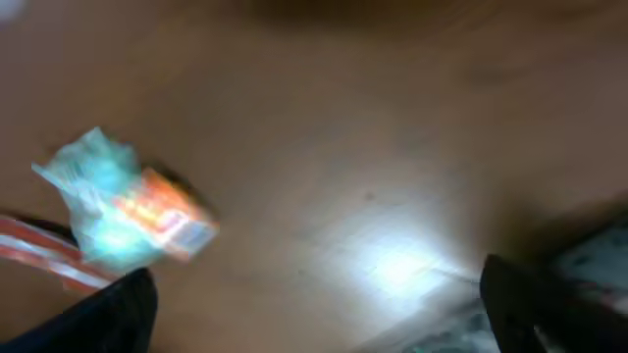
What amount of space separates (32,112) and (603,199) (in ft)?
2.03

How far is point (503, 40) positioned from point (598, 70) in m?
0.09

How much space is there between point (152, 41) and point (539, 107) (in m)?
0.40

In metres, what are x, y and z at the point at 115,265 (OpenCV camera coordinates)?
(-0.230, 0.106, 0.371)

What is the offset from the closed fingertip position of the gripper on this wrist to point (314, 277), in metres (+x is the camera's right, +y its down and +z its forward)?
(0.004, 0.080, 0.262)

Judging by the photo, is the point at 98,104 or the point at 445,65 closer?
the point at 445,65

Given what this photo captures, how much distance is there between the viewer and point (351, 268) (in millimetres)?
349

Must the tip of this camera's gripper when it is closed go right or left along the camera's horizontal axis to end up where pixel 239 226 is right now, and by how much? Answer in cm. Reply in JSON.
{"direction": "left", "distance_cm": 8.0}

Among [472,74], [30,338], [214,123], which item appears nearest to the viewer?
[30,338]

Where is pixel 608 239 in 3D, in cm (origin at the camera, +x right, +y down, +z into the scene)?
(26.6, 5.8, 28.1)

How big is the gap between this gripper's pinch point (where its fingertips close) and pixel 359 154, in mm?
247

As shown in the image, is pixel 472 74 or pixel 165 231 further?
pixel 165 231

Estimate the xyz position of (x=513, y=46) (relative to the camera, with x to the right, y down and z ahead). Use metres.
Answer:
(0.190, -0.121, 0.295)

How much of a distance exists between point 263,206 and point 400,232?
0.15m

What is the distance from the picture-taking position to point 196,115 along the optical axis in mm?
344

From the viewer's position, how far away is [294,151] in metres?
0.34

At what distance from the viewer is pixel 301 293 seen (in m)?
0.36

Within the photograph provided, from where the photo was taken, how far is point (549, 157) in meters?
0.30

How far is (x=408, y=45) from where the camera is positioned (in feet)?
1.01

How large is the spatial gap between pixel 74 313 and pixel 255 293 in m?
0.32

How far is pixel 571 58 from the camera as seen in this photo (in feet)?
0.95

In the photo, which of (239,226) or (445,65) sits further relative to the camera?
(239,226)

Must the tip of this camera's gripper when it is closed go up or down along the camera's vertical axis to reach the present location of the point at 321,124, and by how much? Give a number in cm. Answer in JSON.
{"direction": "up", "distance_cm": 8.8}

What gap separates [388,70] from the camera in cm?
31.4

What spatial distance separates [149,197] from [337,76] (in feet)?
0.78

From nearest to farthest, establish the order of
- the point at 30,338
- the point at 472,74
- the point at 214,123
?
the point at 30,338, the point at 472,74, the point at 214,123

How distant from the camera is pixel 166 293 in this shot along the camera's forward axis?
38.2cm
